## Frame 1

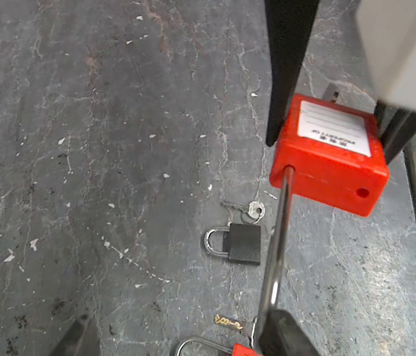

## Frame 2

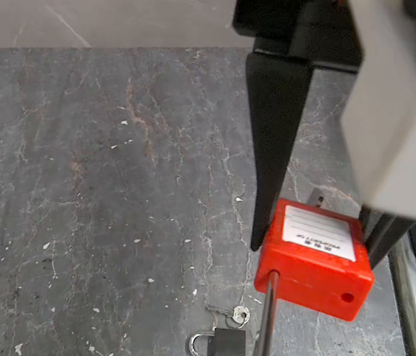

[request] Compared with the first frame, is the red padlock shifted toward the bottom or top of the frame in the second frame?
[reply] bottom
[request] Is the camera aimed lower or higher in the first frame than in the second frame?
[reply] lower
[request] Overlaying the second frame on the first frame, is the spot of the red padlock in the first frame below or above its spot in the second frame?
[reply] above
